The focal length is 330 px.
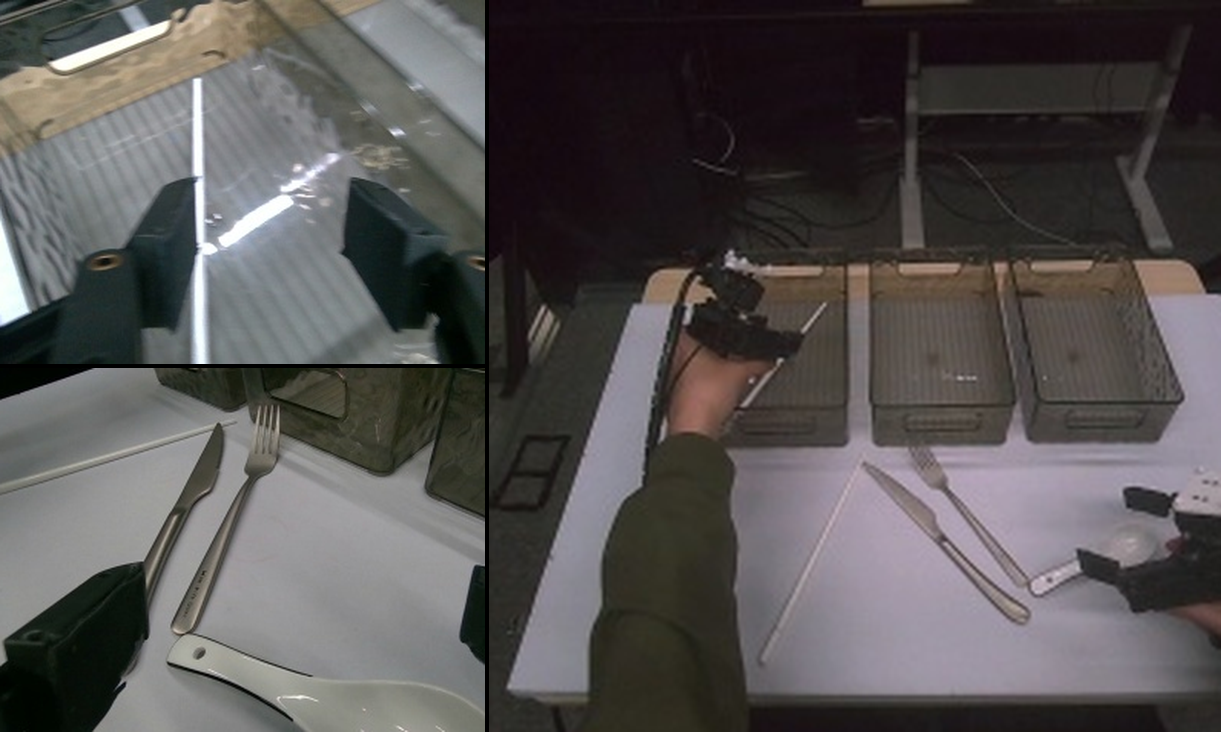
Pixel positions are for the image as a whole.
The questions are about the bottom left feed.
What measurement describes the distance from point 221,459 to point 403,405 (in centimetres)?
14.0

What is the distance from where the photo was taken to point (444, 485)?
0.617 ft

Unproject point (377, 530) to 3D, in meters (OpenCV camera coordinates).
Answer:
(0.079, -0.012, 0.189)

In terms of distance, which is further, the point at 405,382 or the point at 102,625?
the point at 405,382

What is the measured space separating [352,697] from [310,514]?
0.382 ft

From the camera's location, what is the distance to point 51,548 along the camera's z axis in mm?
236

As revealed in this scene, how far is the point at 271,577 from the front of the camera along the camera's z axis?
0.593ft

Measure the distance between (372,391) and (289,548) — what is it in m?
0.105

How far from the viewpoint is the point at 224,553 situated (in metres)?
0.199

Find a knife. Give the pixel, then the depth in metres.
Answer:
(182, 504), 0.237 metres

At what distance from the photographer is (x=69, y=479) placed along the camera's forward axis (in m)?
0.298

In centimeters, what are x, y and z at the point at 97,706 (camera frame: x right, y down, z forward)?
(-2.9, 3.1, 6.9)

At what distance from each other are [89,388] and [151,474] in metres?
0.261

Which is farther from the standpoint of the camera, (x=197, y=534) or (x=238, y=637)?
(x=197, y=534)

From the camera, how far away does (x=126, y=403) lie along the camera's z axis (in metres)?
0.393

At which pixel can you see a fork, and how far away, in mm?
[232, 519], 216 mm

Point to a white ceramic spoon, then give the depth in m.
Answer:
(329, 700), 0.122 m

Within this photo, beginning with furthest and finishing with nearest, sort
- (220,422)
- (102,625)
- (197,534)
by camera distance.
(220,422)
(197,534)
(102,625)

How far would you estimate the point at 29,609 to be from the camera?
201 mm

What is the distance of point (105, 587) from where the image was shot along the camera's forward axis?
2.96 inches
